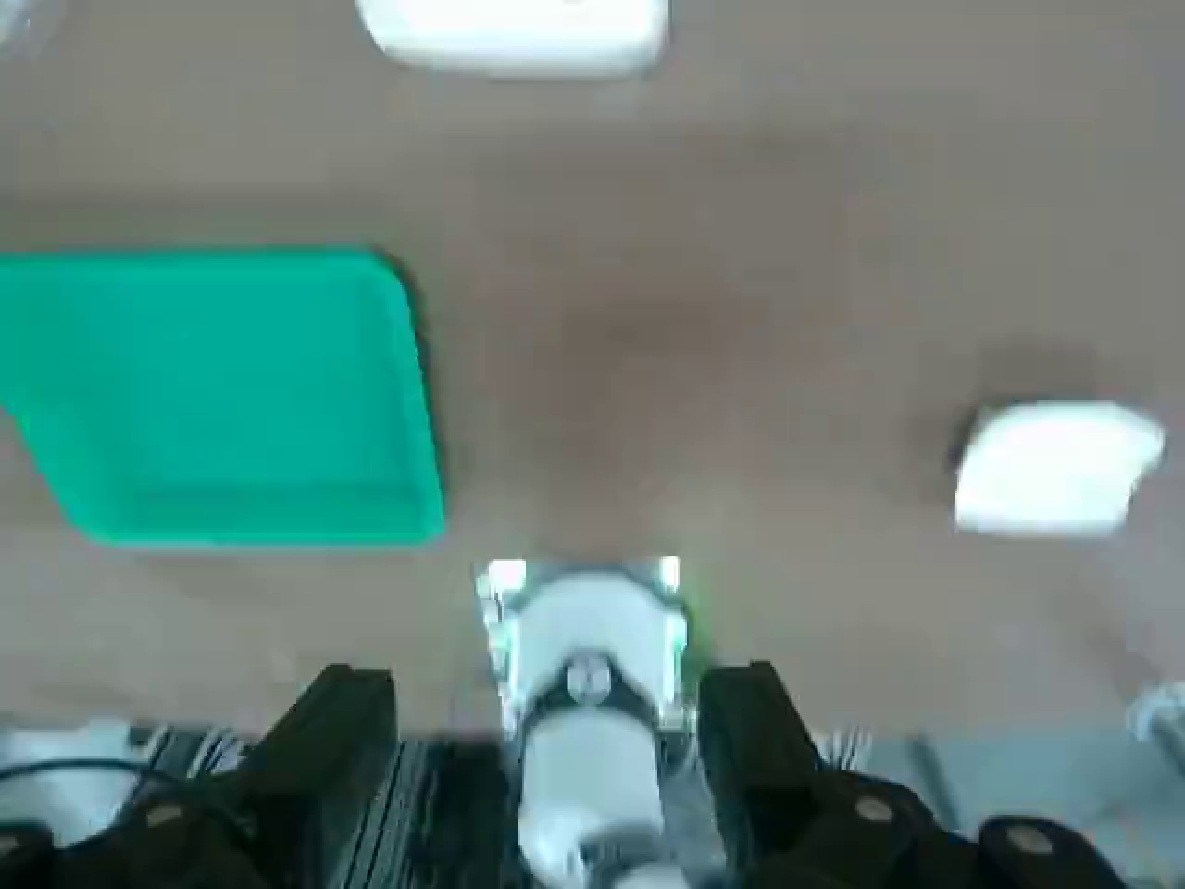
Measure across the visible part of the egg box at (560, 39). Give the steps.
Physical size ~ 17.1 cm
Endpoints: (373, 39), (667, 39)
Size in the image = 667 - 373 = 294 px
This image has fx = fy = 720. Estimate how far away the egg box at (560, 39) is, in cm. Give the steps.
Depth = focal length * physical size / size in the image = 720 * 17.1 / 294 = 41.9 cm
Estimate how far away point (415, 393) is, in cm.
55.0
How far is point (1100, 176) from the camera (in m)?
0.477
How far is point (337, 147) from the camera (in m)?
0.471
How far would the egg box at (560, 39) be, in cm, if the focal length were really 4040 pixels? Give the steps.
Depth = focal length * physical size / size in the image = 4040 * 17.1 / 294 = 235.0 cm
